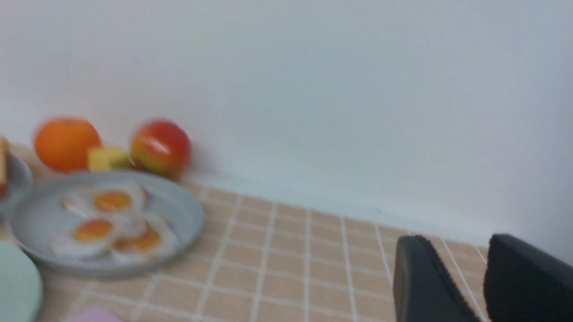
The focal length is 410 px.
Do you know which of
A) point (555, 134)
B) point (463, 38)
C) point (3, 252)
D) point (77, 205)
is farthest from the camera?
point (555, 134)

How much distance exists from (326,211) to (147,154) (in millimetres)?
255

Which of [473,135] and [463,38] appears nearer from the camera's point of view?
[463,38]

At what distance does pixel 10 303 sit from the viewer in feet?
1.047

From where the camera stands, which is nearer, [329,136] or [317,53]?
[317,53]

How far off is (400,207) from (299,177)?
15.9 centimetres

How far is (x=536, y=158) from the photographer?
567 millimetres

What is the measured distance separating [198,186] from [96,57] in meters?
0.222

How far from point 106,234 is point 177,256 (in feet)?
0.236

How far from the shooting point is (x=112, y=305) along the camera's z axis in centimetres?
34.5

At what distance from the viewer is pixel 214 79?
0.554 m

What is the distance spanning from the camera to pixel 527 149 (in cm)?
56.1

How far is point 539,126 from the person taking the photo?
1.797 feet

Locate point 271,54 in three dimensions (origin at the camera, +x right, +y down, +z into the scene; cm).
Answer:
(-3.2, -15.0, 53.4)

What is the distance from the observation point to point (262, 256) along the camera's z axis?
1.478 feet

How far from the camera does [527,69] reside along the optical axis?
518 millimetres

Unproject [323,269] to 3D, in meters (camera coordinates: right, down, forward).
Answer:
(0.032, 0.113, 0.456)

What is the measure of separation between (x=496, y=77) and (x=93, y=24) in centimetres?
52.7

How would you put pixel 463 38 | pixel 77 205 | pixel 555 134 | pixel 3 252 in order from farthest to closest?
pixel 555 134 → pixel 463 38 → pixel 77 205 → pixel 3 252

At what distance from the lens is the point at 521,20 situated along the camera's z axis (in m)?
0.494

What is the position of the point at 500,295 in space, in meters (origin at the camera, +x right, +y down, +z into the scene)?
(0.054, 0.034, 0.108)

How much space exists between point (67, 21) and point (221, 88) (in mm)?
216

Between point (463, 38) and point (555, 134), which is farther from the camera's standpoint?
point (555, 134)
